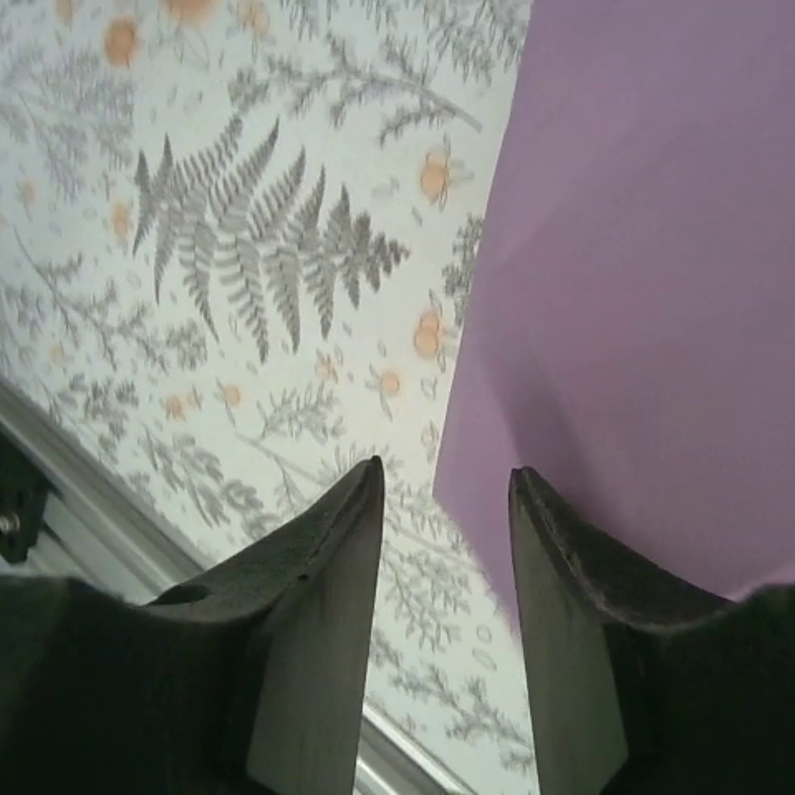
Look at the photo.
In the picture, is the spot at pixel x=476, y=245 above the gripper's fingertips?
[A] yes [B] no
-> [A] yes
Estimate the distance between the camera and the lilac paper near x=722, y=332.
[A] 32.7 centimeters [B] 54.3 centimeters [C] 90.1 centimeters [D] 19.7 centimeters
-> [D] 19.7 centimeters
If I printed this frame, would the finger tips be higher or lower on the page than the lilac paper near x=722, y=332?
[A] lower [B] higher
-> [A] lower
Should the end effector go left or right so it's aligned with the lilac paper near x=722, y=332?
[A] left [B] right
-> [B] right
